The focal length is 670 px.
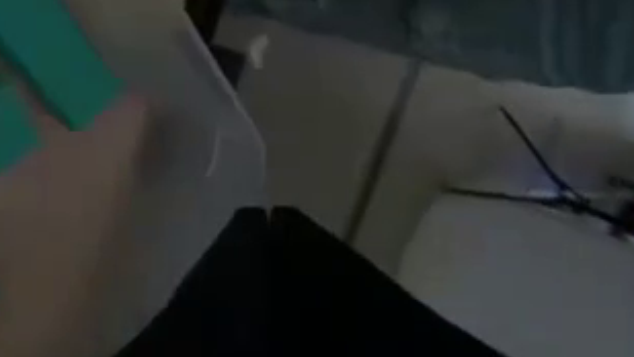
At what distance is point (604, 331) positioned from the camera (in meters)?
1.830

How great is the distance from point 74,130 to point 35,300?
7.6 centimetres

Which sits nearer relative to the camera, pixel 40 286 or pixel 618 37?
pixel 40 286

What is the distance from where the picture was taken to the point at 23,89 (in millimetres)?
200

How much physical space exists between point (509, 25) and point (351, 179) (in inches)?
46.36

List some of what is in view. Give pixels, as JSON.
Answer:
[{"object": "clear bin", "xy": [218, 140]}]

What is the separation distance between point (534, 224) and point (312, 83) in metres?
1.012

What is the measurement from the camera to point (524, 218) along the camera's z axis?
2073 millimetres

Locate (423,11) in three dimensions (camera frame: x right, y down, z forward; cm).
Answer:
(7.0, -11.3, 45.6)

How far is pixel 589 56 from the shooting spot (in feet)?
1.402

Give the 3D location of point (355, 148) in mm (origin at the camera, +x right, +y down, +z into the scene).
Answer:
(83, -70, 1566)

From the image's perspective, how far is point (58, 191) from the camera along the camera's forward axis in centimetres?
23.0

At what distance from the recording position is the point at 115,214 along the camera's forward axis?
259mm

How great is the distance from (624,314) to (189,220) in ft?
5.993

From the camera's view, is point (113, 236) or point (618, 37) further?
point (618, 37)

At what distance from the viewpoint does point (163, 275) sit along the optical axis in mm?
238

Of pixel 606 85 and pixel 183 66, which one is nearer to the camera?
pixel 183 66

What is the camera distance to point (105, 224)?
0.258 meters
